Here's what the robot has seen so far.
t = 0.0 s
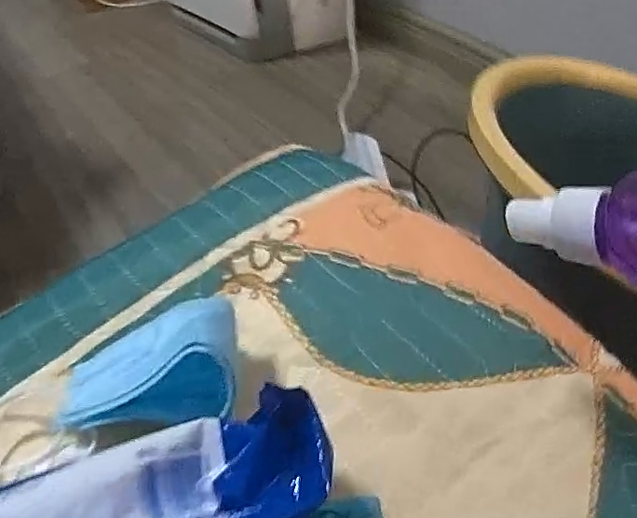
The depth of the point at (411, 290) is 267 millimetres.
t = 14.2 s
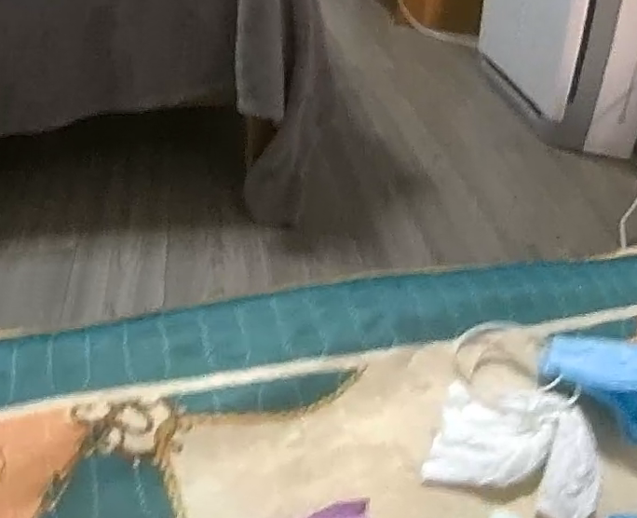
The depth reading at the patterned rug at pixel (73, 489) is 208 millimetres.
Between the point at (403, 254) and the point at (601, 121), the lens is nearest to the point at (403, 254).
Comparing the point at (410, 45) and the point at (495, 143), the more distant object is the point at (410, 45).
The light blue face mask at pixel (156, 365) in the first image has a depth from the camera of 199 millimetres.
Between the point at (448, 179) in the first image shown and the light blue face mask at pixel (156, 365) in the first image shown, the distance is 602 millimetres.
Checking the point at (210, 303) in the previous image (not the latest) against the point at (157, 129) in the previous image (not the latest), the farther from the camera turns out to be the point at (157, 129) in the previous image (not the latest).
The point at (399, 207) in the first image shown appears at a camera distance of 310 millimetres.
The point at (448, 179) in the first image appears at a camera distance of 736 millimetres.
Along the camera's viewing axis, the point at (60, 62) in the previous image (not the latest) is 1112 millimetres out.
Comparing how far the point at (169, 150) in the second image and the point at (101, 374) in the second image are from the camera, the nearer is the point at (101, 374) in the second image.
